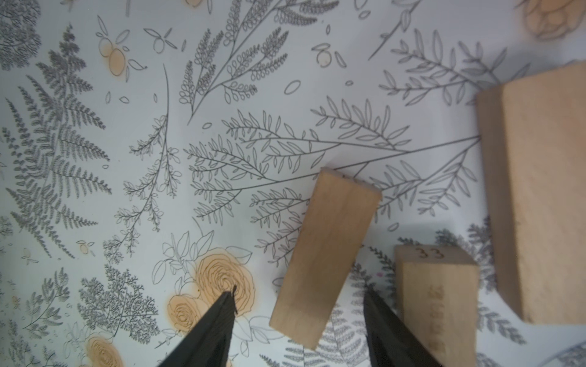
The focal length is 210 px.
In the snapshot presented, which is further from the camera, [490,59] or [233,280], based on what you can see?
[233,280]

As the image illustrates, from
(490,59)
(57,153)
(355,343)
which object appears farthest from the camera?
(57,153)

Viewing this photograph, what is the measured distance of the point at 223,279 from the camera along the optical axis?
0.404 feet

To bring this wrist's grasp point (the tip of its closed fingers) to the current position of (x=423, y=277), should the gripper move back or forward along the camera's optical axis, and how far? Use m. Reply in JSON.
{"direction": "back", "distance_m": 0.018}

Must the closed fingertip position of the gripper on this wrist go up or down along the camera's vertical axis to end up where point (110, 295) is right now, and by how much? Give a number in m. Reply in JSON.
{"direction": "down", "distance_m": 0.028}

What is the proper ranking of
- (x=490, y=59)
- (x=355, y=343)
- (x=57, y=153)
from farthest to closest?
(x=57, y=153) → (x=355, y=343) → (x=490, y=59)

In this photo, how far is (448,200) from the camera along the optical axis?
83mm

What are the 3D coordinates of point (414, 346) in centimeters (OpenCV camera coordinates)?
(3.7, 4.8, 6.4)

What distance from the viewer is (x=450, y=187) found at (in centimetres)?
8.2

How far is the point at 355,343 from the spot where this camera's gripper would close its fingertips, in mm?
41

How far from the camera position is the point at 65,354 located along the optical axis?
0.189 m

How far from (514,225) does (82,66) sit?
0.224 metres

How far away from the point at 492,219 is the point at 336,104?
0.074 metres

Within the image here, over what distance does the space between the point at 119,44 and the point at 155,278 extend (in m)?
0.134

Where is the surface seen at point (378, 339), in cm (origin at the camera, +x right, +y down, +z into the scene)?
(2.7, 4.6, 6.6)

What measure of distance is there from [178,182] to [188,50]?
6.6 centimetres

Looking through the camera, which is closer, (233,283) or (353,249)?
(353,249)

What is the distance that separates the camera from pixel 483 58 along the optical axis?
7.2 centimetres

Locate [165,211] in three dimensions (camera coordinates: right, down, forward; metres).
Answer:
(-0.080, 0.015, 0.126)

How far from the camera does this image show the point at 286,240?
107 millimetres

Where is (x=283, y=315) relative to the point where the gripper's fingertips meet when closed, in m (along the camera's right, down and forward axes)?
(-0.006, 0.007, 0.001)

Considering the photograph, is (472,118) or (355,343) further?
(355,343)

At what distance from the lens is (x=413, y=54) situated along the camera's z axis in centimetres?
7.8

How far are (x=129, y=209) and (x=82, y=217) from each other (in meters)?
0.049

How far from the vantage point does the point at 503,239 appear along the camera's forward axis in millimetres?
75

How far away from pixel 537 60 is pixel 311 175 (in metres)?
0.086

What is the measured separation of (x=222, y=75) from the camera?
0.330 ft
